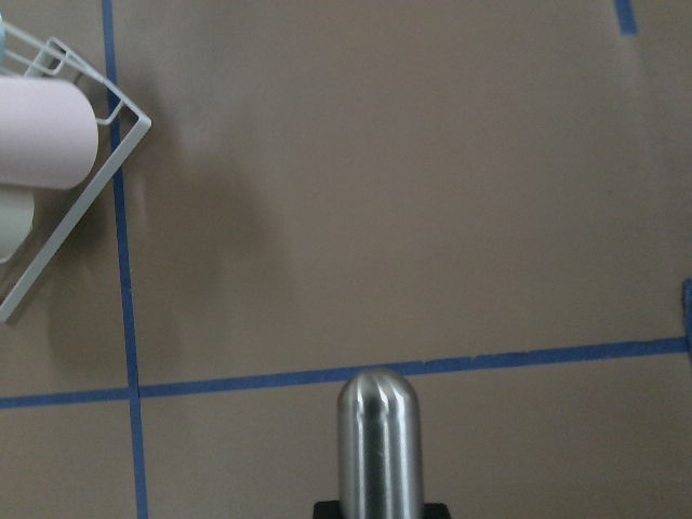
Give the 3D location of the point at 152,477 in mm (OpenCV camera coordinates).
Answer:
(-151, 168, 393)

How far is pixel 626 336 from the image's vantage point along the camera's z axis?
0.317m

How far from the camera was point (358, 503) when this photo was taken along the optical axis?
127mm

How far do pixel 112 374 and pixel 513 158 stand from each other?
0.351 meters

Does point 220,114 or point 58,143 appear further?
point 220,114

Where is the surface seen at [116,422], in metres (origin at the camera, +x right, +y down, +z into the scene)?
(-0.186, 0.129, 0.405)

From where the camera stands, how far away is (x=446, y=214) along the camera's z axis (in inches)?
13.86

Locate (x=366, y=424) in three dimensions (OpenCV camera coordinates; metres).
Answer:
(0.005, 0.043, 0.134)

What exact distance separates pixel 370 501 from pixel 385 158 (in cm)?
27.7

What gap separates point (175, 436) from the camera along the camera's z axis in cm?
39.0

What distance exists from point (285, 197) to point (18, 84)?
18.3 cm

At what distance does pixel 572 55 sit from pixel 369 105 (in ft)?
0.465

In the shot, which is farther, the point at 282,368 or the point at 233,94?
the point at 233,94

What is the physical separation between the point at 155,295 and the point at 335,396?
0.553ft

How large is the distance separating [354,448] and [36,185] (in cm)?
30.3

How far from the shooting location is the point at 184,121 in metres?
0.411

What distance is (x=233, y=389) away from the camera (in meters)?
0.382

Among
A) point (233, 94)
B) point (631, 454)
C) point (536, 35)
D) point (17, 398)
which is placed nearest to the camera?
point (631, 454)

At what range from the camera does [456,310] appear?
0.345 m

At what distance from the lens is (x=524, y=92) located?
34.4 cm

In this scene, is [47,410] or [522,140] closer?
[522,140]

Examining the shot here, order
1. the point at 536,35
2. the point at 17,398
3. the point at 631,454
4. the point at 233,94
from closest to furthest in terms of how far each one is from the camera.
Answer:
the point at 631,454 → the point at 536,35 → the point at 233,94 → the point at 17,398

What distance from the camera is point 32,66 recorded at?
437 mm
